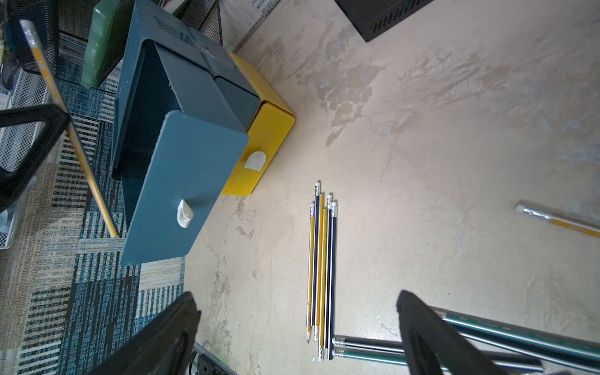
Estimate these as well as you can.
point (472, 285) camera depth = 18.8 centimetres
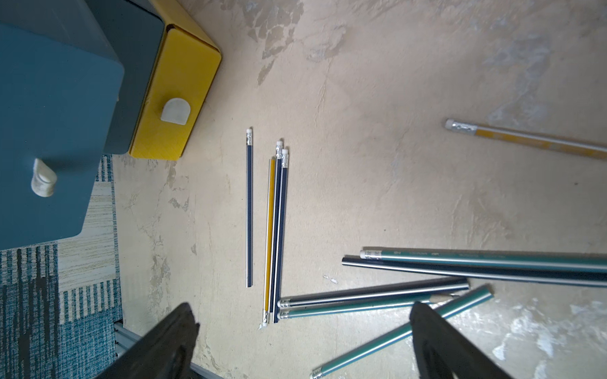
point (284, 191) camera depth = 26.1 centimetres
